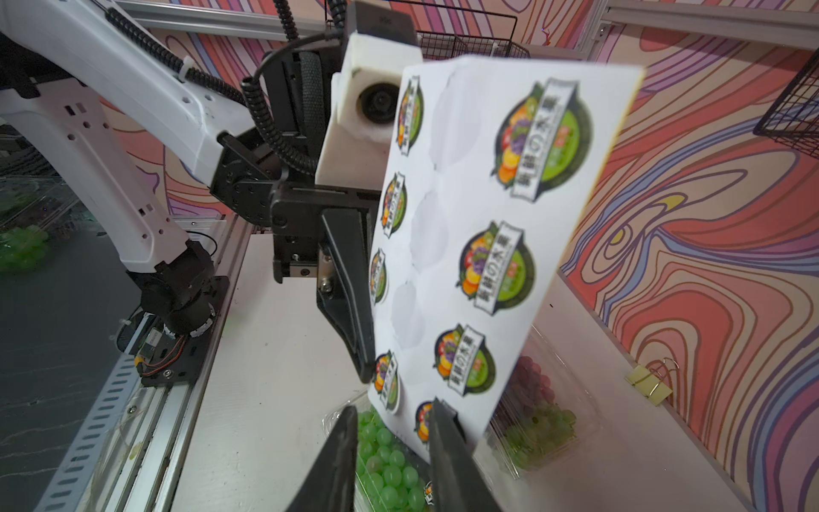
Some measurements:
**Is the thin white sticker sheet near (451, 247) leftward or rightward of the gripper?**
right

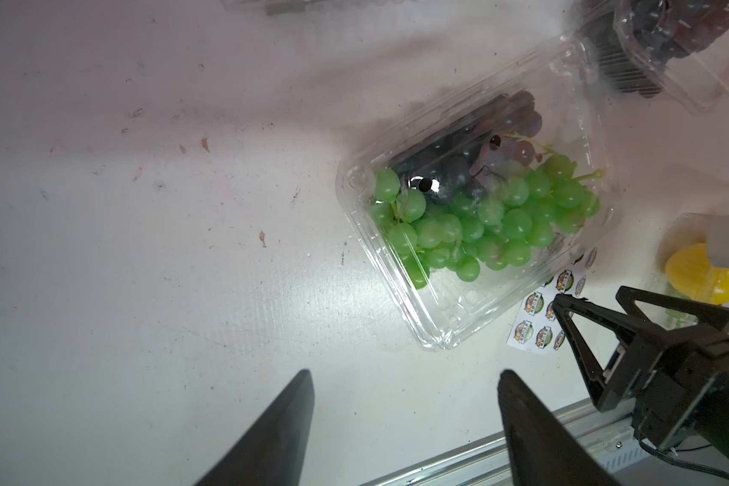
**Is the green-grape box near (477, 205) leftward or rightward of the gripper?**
right

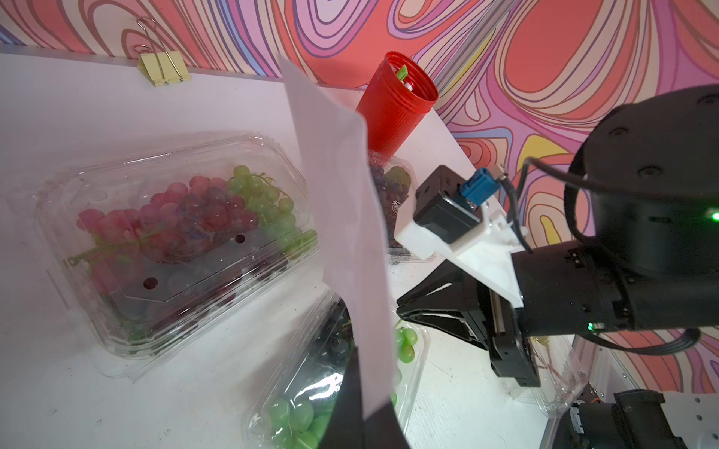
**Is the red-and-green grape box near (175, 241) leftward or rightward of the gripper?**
left

